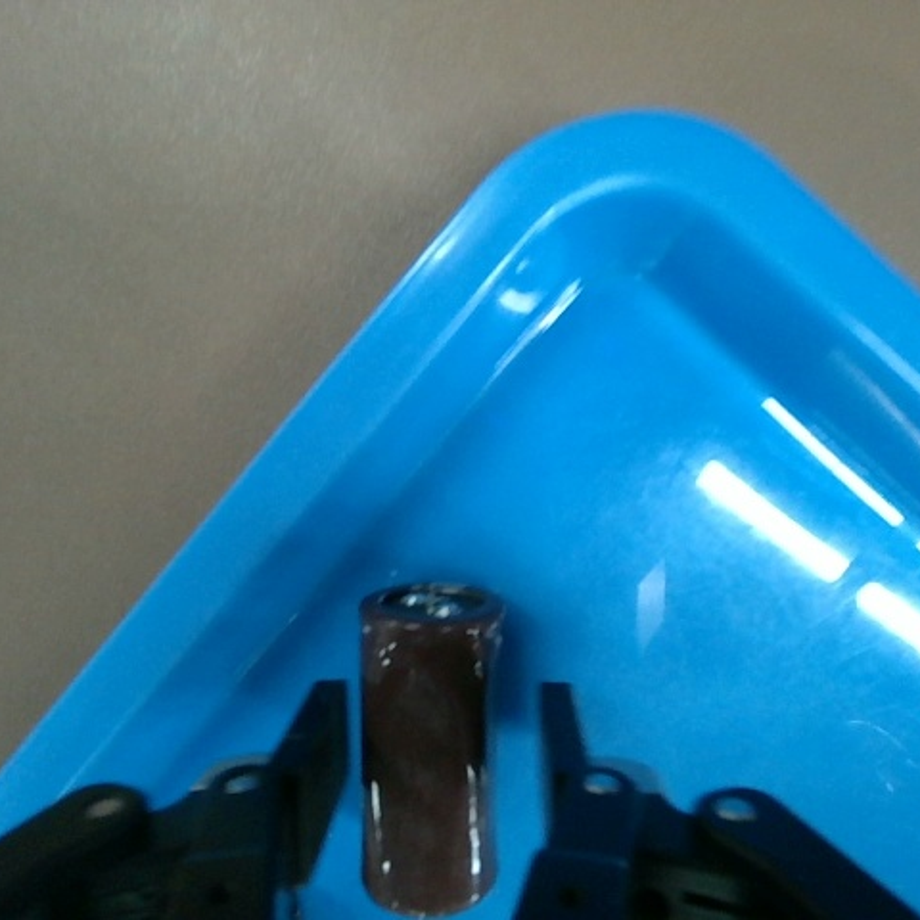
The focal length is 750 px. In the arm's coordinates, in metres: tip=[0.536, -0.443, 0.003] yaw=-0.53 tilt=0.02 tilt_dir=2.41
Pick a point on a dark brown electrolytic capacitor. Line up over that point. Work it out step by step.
Dark brown electrolytic capacitor: pixel (430, 740)
Spot straight below the gripper: (440, 749)
Gap right in the picture ≈ 0.000 m
Gap up in the picture ≈ 0.014 m
Picture right, in the arm's axes = (cos(yaw), sin(yaw)) = (cos(-0.53), sin(-0.53)) = (0.863, -0.506)
Picture up, in the arm's axes = (-sin(yaw), cos(yaw)) = (0.506, 0.863)
Move = gap right × picture right + gap up × picture up = 0.000 × (0.863, -0.506) + 0.014 × (0.506, 0.863) = (0.007, 0.012) m
Target = tip + move = (0.536, -0.443) + (0.007, 0.012) = (0.543, -0.431) m
Distance to move = √(0.007² + 0.012²) = 0.014 m
Lined up before moving (within 0.02 m)? 0.014 < 0.02, so yes
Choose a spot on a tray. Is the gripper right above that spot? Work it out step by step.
Tray: pixel (788, 671)
Spot straight below the gripper: (440, 749)
Gap right in the picture ≈ 0.078 m
Gap up in the picture ≈ 0.015 m
Picture right, in the arm's axes = (cos(yaw), sin(yaw)) = (cos(-0.53), sin(-0.53)) = (0.863, -0.506)
Picture up, in the arm's axes = (-sin(yaw), cos(yaw)) = (0.506, 0.863)
Move = gap right × picture right + gap up × picture up = 0.078 × (0.863, -0.506) + 0.015 × (0.506, 0.863) = (0.075, -0.027) m
Target = tip + move = (0.536, -0.443) + (0.075, -0.027) = (0.611, -0.470) m
Distance to move = √(0.075² + (-0.027)²) = 0.080 m
Lined up (within 0.02 m)? 0.080 ≥ 0.02, so no
